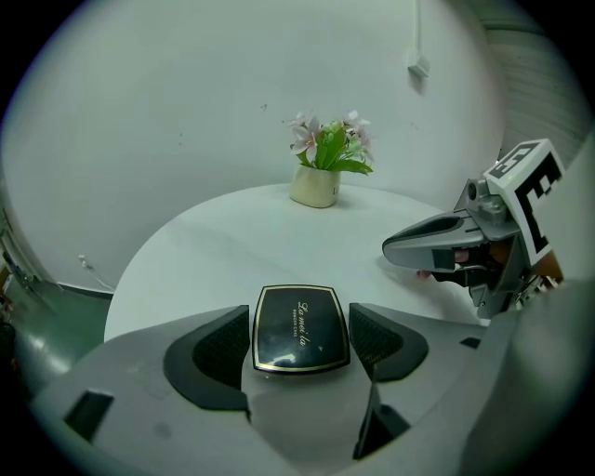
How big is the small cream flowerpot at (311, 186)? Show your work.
Physical size ≈ 9.8 cm
Endpoints: (292, 183), (338, 191)
Size in the image = √((338 − 292)² + (191 − 183)²) = 47 px
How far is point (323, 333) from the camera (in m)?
0.090
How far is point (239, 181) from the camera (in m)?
0.404
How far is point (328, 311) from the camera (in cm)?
9.9
